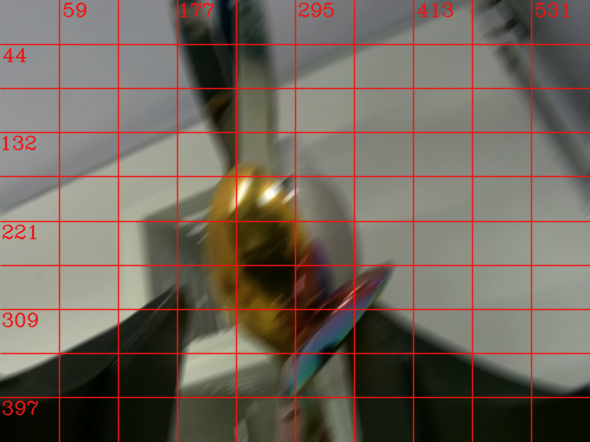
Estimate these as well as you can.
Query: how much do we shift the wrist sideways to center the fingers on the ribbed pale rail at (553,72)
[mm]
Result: Right by 223 mm.
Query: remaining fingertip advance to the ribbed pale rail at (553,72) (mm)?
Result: 245 mm.
